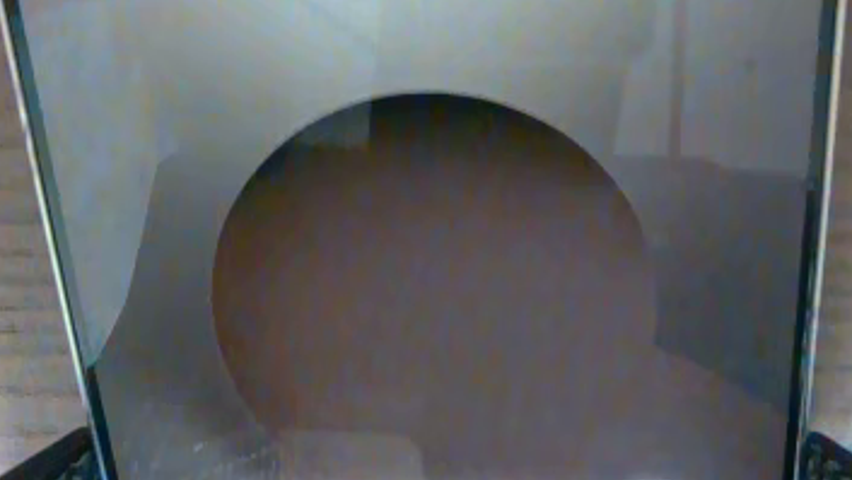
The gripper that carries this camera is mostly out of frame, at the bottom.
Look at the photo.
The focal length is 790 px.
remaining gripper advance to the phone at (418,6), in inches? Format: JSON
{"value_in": 0.2}
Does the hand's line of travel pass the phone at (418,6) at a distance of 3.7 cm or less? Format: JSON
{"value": false}
